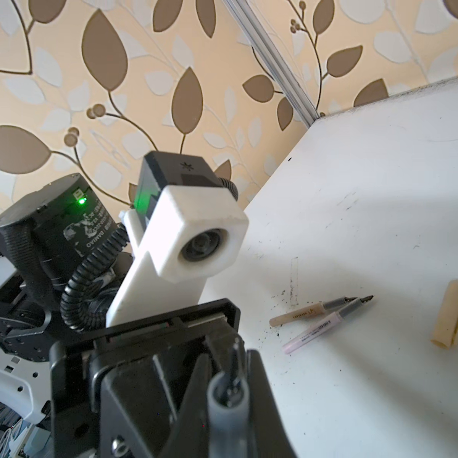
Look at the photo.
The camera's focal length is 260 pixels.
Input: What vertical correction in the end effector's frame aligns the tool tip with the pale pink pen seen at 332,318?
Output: 13.8 centimeters down
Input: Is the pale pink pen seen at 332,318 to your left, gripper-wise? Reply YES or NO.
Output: NO
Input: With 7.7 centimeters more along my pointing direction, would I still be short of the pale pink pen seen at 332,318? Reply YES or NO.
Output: YES
